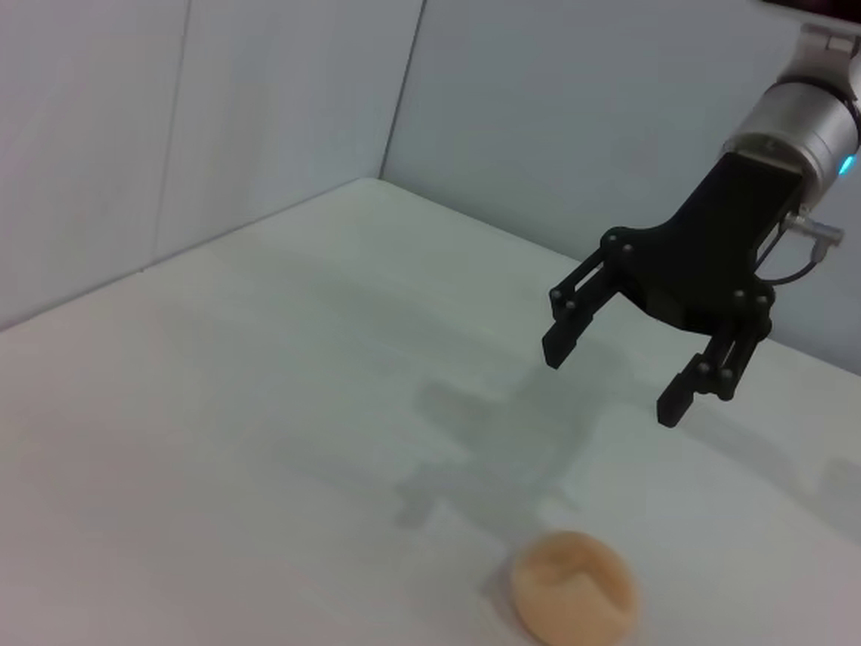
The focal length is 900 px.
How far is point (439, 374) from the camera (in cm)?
65.7
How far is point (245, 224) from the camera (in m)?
0.773
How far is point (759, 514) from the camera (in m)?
0.619
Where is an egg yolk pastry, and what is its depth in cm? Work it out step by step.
Location: (575, 590)
Opposite edges: (527, 547), (620, 639)
Size in pixels = √((620 − 527)² + (639 − 547)²) = 131 px
Physical size ≈ 7.0 cm
Distance from the camera = focal length × physical size ÷ size in pixels = 900 × 7.0 ÷ 131 = 48.1 cm
